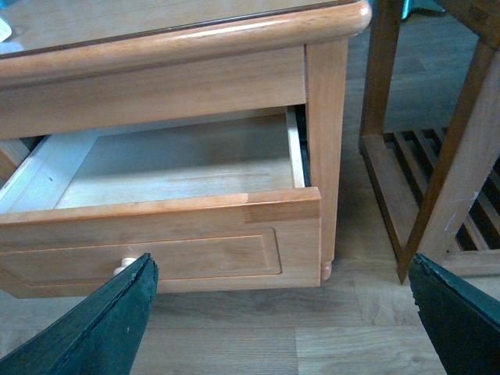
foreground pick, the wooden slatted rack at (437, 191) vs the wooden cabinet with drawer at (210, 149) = wooden slatted rack
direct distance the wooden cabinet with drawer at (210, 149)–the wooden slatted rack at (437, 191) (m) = 0.32
